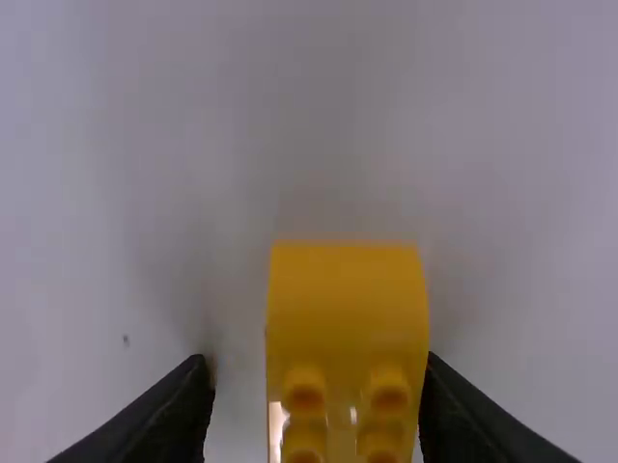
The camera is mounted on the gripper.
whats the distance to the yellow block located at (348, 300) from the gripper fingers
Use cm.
approximately 3.2 centimetres
